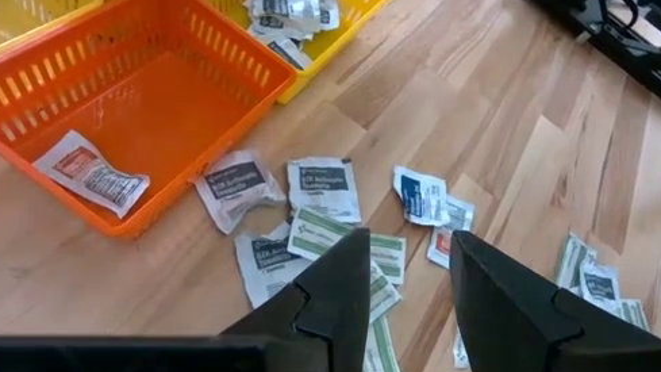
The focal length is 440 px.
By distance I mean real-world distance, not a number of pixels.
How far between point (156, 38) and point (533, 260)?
0.34 meters

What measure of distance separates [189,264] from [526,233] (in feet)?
0.90

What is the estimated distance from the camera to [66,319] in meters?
0.25

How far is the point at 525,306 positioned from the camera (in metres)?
0.07

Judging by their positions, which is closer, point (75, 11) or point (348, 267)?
point (348, 267)

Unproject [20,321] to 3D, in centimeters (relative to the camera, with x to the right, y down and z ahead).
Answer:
(-15.8, 6.9, 24.0)

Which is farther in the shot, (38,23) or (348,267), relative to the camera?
(38,23)

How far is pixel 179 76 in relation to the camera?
0.33 metres

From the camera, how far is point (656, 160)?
490 millimetres

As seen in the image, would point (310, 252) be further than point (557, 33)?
No

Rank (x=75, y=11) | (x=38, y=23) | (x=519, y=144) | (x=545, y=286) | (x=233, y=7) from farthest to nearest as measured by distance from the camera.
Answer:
(x=519, y=144)
(x=233, y=7)
(x=38, y=23)
(x=75, y=11)
(x=545, y=286)

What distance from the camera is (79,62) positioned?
280mm

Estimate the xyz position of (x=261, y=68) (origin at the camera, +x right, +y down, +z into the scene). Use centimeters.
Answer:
(-4.7, -8.1, 30.6)

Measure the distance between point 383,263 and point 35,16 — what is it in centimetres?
29.4

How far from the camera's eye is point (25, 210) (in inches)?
10.44

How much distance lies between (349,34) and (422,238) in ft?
0.55

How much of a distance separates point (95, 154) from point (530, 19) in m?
0.52

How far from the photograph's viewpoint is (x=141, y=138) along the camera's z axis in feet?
0.99

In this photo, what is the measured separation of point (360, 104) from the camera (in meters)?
0.38

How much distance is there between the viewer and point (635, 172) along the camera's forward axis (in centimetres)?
46.6

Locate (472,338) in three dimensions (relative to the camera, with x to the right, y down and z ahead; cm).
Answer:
(2.9, 3.1, 8.8)

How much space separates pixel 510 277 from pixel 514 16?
1.824 ft

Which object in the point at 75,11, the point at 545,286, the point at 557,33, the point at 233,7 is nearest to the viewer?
the point at 545,286
